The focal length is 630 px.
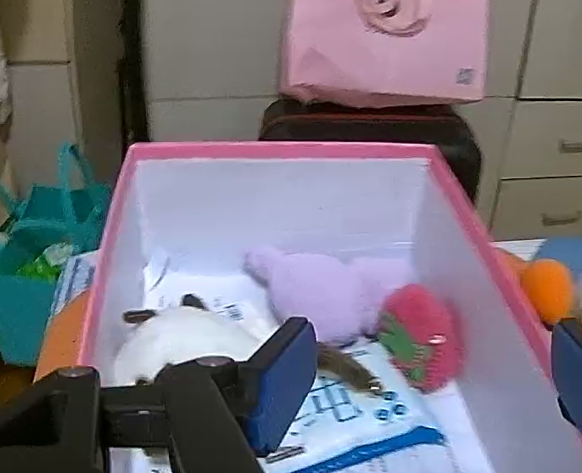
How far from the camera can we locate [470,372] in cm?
35.8

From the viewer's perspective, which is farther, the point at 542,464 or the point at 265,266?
the point at 265,266

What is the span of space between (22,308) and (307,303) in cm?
68.3

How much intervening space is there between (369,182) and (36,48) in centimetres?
95.6

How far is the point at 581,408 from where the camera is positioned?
0.112m

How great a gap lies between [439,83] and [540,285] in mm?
598

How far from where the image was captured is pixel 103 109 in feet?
4.295

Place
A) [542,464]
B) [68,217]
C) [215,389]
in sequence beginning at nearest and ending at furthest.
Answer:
[215,389], [542,464], [68,217]

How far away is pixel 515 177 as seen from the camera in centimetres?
127.7

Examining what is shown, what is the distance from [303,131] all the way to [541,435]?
2.481 feet

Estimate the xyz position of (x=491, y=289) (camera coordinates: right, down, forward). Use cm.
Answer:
(10.5, 2.9, 32.3)

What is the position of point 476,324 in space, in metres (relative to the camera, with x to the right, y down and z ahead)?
(0.104, 0.051, 0.347)

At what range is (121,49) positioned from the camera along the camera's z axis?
52.47 inches

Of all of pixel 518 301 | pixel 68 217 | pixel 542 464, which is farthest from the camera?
pixel 68 217

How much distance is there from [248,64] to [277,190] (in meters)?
0.704

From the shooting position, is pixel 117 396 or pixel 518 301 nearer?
pixel 117 396

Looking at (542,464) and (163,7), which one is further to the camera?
(163,7)

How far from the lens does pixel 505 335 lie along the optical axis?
309 millimetres

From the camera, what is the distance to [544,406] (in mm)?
264

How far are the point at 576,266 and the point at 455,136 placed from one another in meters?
0.529

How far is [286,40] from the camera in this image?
946 millimetres

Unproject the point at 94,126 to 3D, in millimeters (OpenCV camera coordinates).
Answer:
(-422, -222, 1287)

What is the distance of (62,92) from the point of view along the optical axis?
1.188 m
